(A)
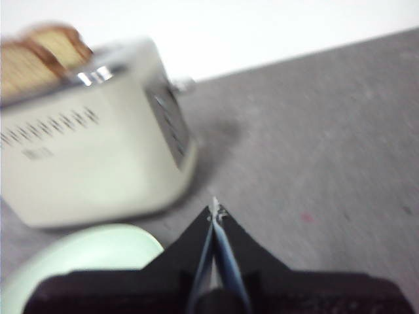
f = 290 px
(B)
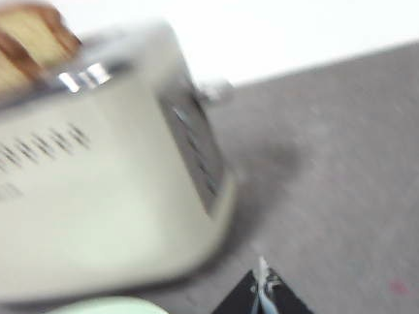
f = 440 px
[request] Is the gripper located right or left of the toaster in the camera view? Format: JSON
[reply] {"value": "right"}
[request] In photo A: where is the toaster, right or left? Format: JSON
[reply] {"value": "left"}
